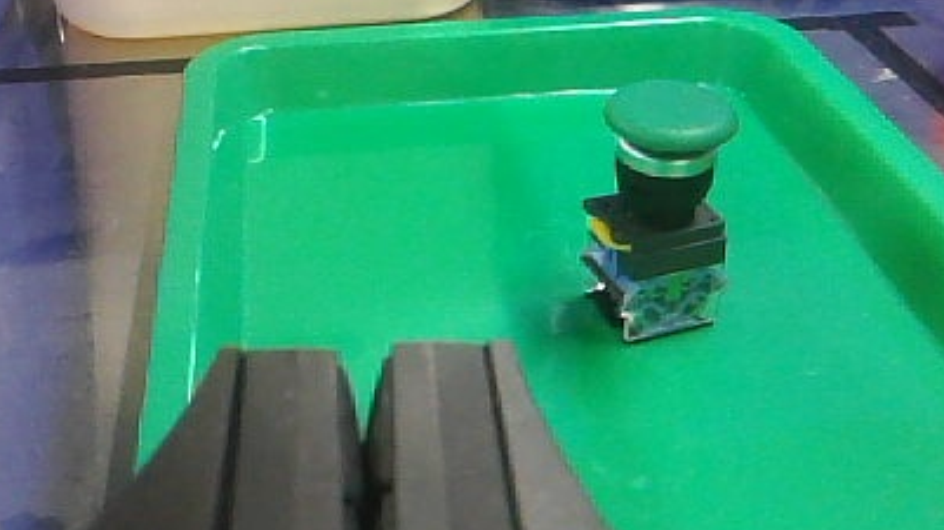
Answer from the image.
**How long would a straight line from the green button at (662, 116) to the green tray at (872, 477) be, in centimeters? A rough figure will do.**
11 cm

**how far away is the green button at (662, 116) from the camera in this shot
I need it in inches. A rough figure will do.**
13 in

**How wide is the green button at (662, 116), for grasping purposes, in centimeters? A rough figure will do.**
4 cm

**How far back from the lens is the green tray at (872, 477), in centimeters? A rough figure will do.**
31 cm

